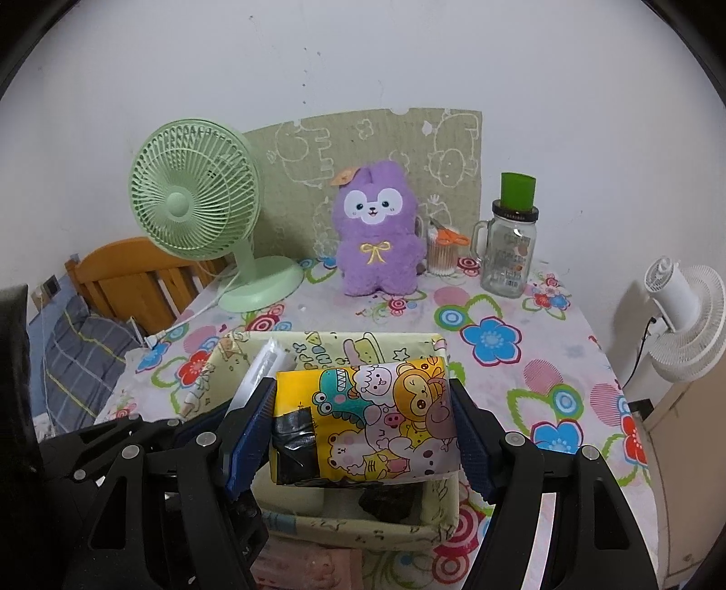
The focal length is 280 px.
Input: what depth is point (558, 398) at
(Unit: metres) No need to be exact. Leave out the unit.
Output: 0.24
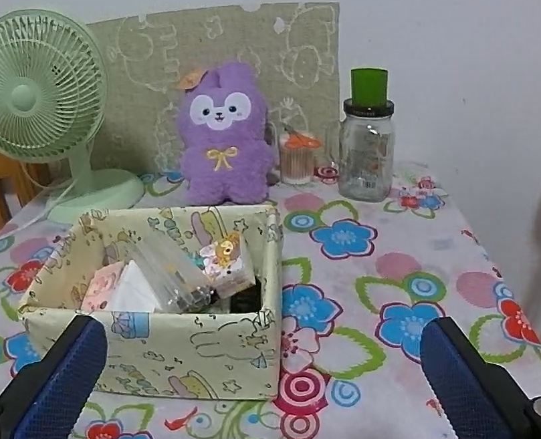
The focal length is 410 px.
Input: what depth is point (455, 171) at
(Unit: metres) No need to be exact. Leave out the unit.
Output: 0.71
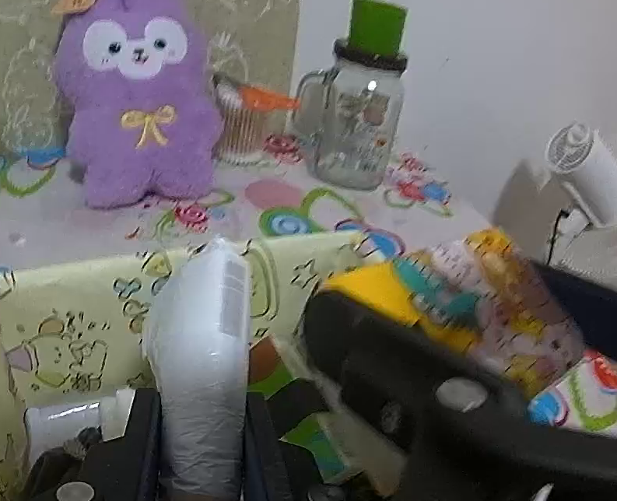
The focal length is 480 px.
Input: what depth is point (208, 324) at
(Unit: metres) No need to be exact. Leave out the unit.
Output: 0.11
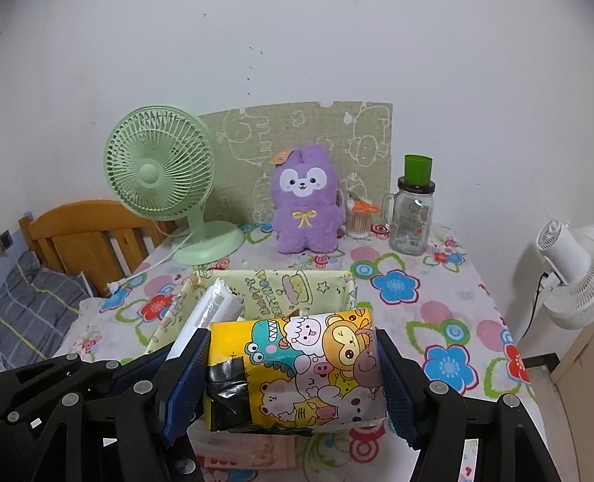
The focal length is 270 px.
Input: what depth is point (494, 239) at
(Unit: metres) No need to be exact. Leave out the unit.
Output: 0.58
